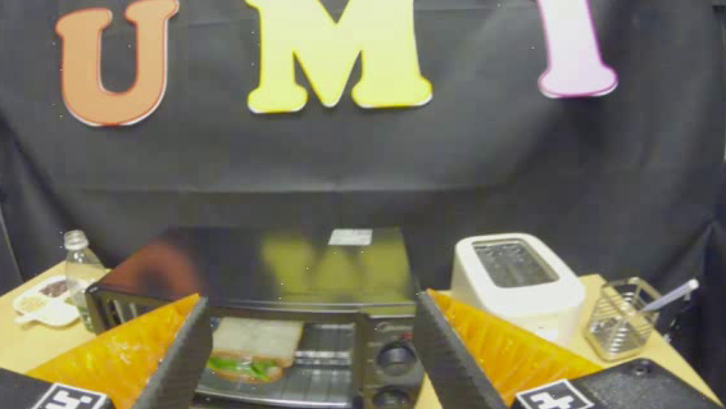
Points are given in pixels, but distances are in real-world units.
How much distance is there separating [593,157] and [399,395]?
652mm

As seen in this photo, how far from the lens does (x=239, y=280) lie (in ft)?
1.345

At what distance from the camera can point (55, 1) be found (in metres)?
0.669

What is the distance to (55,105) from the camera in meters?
0.748

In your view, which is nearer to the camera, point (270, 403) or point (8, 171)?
point (270, 403)

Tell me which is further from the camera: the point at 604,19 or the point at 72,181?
the point at 72,181

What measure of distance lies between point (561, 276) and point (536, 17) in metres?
0.557

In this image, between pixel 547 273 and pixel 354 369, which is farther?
pixel 547 273

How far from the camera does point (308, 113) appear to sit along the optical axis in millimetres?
767

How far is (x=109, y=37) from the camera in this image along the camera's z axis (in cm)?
71.0

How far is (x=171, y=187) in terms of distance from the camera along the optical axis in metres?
0.804

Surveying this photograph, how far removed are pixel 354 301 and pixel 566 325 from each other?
9.40 inches

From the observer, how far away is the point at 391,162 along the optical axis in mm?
787

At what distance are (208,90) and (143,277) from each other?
502 millimetres

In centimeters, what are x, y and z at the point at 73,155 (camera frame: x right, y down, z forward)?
(-66.2, -10.6, 78.2)

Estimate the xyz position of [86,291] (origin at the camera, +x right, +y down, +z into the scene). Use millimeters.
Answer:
(-280, 117, 356)

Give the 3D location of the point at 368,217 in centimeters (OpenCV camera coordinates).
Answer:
(1.2, 2.9, 81.9)

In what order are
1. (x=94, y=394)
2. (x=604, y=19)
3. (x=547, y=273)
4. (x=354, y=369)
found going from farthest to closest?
(x=604, y=19), (x=547, y=273), (x=354, y=369), (x=94, y=394)

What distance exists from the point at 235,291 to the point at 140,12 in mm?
718

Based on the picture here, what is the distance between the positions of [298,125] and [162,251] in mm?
405

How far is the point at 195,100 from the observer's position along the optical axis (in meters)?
0.754

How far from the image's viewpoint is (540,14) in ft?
2.234

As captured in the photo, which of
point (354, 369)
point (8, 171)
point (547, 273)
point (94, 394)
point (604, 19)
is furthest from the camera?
point (8, 171)
